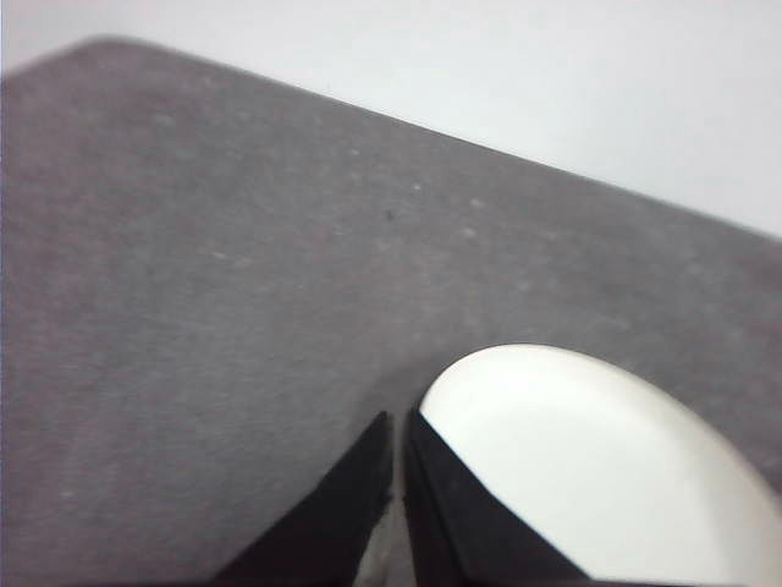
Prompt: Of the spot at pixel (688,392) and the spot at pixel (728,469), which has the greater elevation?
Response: It's the spot at pixel (728,469).

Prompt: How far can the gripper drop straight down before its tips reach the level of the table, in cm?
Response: I'd estimate 12 centimetres.

